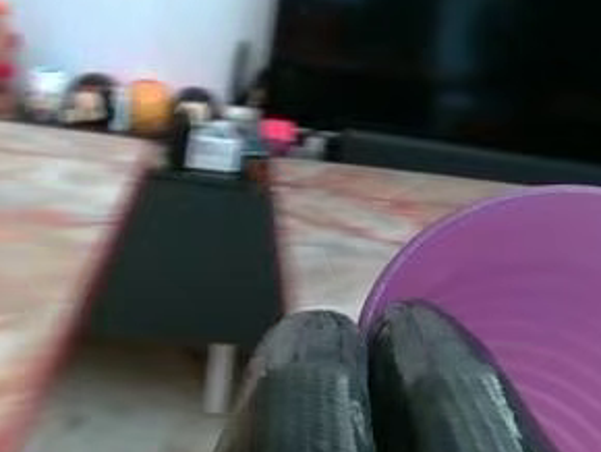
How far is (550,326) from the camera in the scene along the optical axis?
139mm

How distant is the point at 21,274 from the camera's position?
591 millimetres

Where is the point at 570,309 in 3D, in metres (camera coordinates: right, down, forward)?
(0.044, 0.014, 0.137)

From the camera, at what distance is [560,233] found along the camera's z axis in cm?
13.1

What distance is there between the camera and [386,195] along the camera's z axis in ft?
3.143

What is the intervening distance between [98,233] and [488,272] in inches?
24.36

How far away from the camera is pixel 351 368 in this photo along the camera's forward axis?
0.077 metres

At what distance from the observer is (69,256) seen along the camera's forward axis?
64.5cm

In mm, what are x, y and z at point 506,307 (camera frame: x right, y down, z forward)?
(33, 13, 137)

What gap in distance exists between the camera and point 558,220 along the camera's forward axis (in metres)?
0.129

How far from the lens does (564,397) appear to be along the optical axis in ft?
0.469
